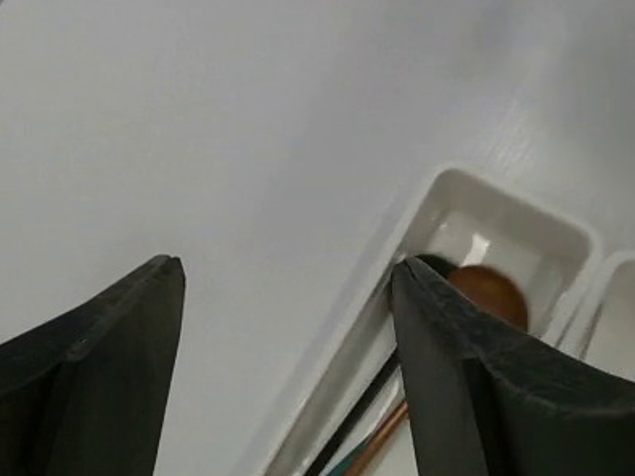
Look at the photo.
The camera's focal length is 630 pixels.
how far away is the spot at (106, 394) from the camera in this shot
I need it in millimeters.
99

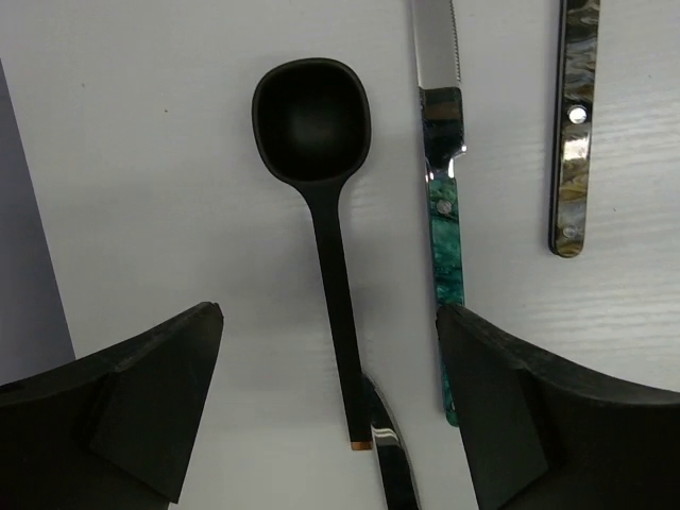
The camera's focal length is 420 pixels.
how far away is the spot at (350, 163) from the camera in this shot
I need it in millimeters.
161

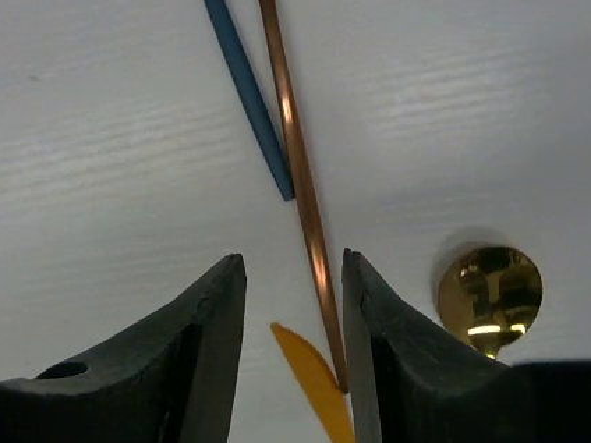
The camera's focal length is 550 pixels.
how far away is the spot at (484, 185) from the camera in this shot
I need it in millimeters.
212

